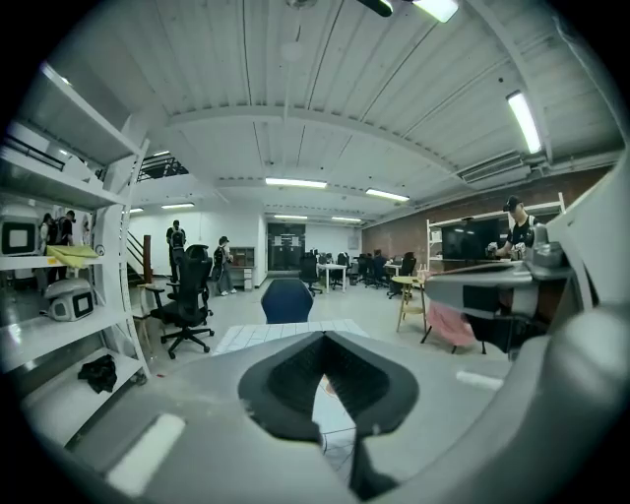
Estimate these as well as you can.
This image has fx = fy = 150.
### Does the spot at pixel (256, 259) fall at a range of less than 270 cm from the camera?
Nope.

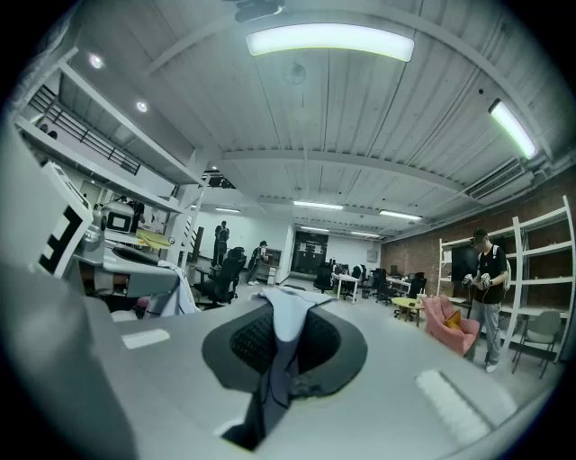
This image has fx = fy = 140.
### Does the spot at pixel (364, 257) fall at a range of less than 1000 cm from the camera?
Yep.

